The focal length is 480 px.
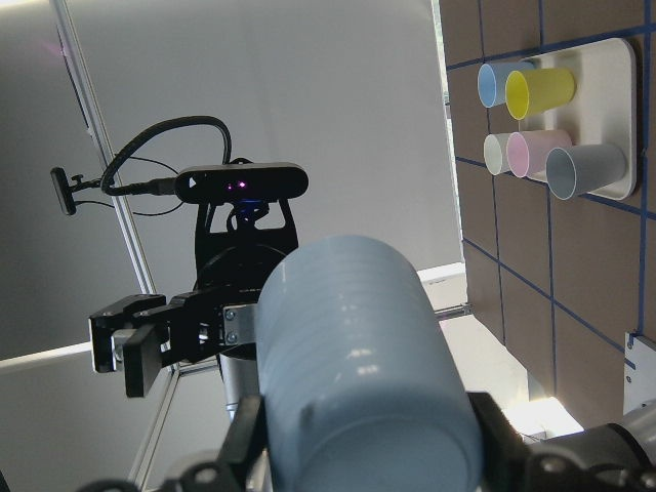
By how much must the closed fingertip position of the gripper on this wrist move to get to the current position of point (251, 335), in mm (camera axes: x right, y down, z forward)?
(-53, -10, 92)

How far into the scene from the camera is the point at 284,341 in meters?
0.142

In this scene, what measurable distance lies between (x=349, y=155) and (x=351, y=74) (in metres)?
0.369

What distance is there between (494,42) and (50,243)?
216.8 centimetres

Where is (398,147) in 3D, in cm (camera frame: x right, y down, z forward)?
(33.1, -48.1, 231.7)

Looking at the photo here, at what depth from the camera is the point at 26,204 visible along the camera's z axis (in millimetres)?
2218

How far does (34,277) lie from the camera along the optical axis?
7.658ft

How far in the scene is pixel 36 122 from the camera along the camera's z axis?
6.899 ft

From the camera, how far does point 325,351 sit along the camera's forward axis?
0.127 meters

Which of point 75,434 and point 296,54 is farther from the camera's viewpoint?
point 75,434

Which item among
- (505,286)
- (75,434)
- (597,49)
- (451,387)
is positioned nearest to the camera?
(451,387)

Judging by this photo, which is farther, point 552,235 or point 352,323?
point 552,235

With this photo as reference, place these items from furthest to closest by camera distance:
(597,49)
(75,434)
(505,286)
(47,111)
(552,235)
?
(75,434) → (47,111) → (505,286) → (552,235) → (597,49)

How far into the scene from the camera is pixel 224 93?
85.39 inches

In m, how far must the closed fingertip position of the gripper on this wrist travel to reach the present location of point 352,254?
0.055

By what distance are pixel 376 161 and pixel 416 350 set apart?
2.258m

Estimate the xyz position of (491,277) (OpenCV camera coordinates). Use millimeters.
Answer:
(423, 82, 1249)

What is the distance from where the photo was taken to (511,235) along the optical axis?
1079 mm

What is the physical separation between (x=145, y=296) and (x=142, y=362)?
0.094 metres

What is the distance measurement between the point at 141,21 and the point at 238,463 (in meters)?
2.314

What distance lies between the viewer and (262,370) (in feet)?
0.489

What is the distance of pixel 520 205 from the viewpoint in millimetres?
1010

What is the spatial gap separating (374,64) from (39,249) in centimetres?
181.8

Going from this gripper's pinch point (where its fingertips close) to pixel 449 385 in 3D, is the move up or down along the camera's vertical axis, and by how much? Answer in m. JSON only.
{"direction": "up", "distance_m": 0.022}

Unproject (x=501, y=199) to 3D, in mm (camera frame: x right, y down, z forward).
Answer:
(394, -107, 1094)

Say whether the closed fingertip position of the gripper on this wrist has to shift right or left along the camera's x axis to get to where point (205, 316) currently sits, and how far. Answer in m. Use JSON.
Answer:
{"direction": "left", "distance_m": 0.079}
